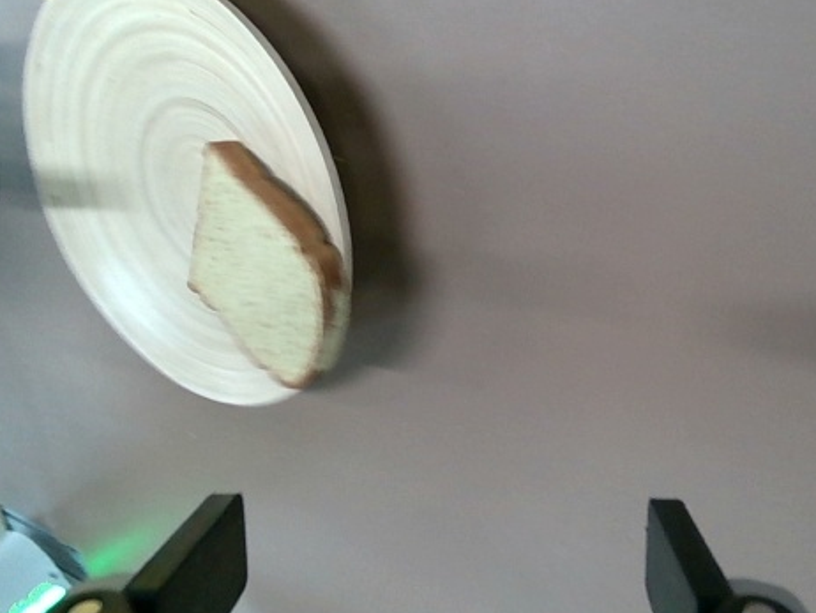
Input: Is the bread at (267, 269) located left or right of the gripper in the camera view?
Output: Left
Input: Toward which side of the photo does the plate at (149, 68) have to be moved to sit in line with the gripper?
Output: Right
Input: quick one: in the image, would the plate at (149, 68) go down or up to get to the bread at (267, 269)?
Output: Down
